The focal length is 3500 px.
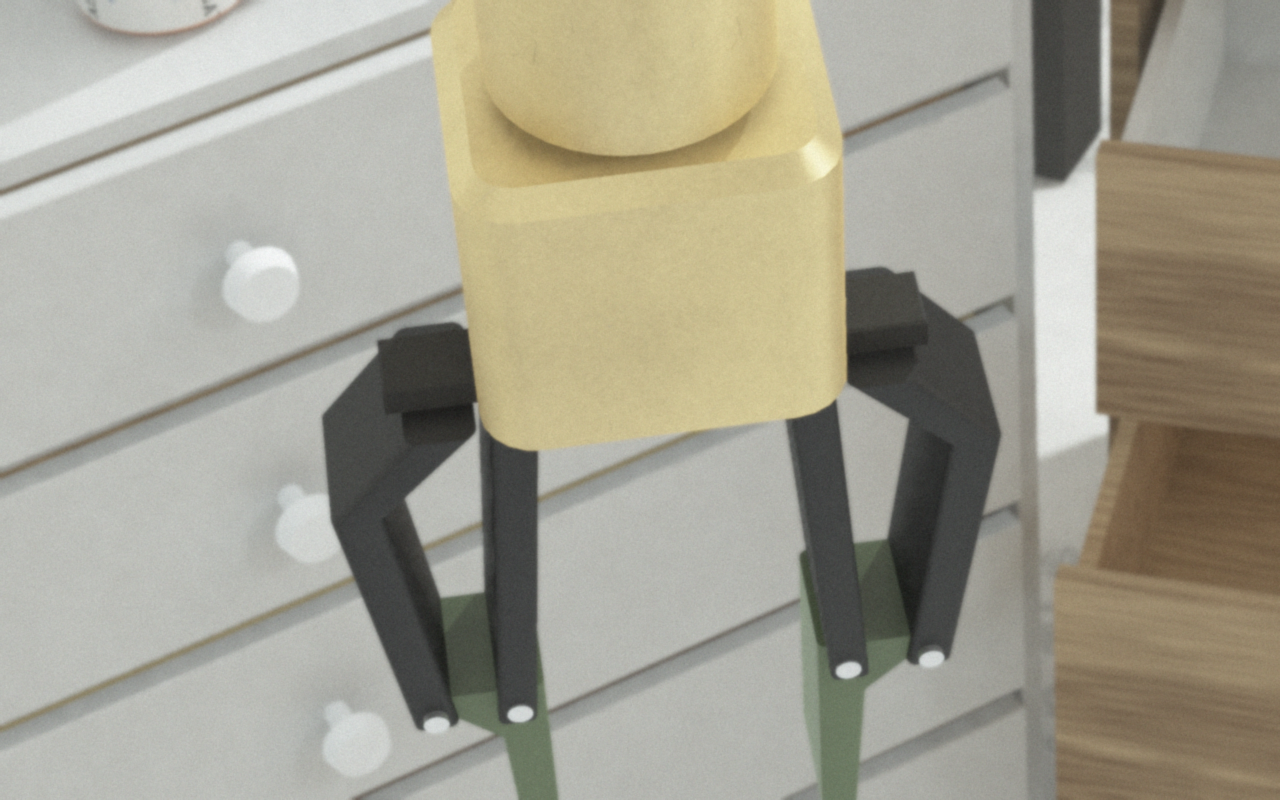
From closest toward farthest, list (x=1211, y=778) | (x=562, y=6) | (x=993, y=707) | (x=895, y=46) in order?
(x=562, y=6) → (x=895, y=46) → (x=1211, y=778) → (x=993, y=707)

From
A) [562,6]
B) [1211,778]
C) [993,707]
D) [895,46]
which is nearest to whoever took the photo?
[562,6]

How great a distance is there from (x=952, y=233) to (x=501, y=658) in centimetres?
85.1

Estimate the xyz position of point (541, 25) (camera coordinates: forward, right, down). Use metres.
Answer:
(0.502, -0.014, -0.054)

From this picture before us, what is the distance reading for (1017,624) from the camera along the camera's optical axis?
1.611 meters

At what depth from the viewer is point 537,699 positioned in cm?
62.6

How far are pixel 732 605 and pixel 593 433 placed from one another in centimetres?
95.9

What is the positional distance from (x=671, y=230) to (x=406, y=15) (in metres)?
0.747

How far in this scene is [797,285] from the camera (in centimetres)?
53.5

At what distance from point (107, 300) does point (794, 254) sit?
0.751 metres

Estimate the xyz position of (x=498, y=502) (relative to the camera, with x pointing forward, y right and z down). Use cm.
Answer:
(58.1, -2.4, 1.7)

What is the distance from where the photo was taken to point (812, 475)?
586 millimetres

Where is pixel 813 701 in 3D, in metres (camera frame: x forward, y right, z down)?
(0.649, 0.032, 0.056)

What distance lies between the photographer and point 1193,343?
144.8 cm

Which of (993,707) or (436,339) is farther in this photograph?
(993,707)

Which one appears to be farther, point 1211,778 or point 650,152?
point 1211,778

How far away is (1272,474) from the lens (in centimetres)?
167.7

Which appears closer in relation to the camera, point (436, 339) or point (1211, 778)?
point (436, 339)

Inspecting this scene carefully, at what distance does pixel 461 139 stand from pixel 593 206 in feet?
0.079

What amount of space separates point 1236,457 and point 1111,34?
0.270 meters

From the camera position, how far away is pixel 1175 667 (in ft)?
4.769

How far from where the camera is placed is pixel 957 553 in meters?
0.607

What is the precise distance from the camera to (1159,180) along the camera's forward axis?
4.581ft
